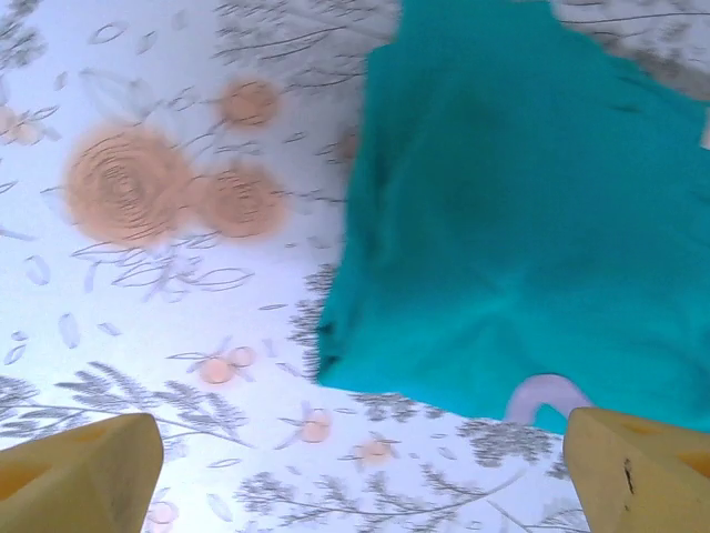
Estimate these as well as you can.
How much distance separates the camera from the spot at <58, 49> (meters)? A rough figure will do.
0.15m
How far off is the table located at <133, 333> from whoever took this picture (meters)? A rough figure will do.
0.16m
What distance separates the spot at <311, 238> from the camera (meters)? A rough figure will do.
0.18m
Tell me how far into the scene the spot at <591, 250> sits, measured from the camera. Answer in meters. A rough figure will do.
0.18m
